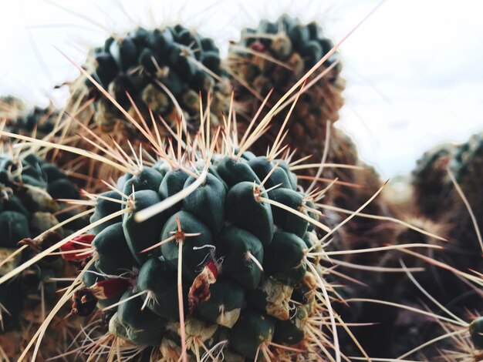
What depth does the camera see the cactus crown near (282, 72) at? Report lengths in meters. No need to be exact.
0.47 metres
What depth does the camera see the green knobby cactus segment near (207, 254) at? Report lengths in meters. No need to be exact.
0.30 metres
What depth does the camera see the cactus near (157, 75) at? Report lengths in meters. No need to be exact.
0.41 metres
